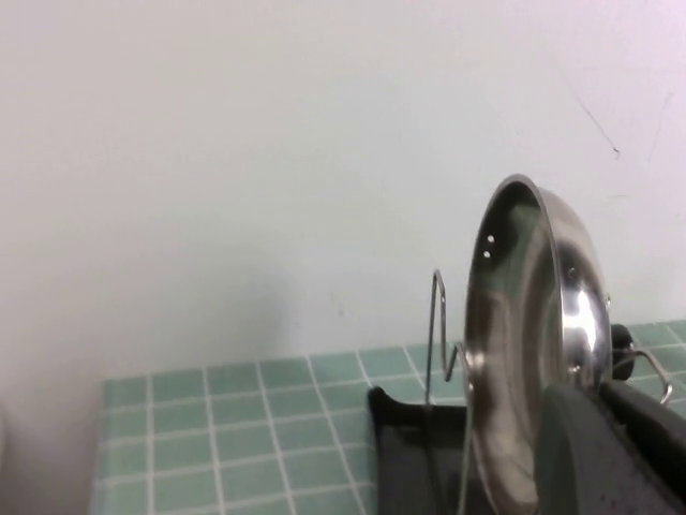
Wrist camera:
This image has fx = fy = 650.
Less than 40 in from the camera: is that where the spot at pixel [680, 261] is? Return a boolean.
True
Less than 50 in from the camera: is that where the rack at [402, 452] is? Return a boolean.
True
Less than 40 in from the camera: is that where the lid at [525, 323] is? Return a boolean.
True
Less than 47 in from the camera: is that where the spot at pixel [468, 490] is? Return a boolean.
True
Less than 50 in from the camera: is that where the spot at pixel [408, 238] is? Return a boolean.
True
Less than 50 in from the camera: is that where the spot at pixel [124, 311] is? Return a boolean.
True
